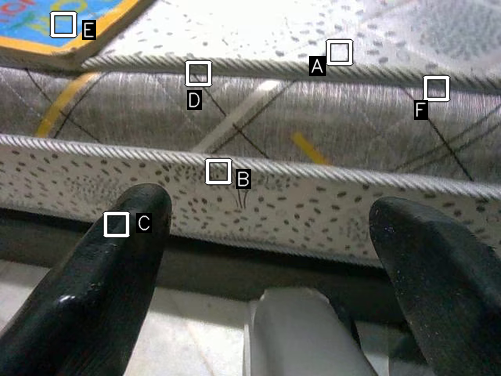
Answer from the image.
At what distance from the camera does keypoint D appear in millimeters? 226 millimeters
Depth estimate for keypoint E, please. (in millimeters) 260 millimeters
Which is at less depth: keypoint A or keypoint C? keypoint C
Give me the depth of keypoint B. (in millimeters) 263 millimeters
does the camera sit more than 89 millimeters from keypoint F yep
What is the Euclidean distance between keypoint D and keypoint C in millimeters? 180 millimeters
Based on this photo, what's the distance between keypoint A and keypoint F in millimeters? 66 millimeters
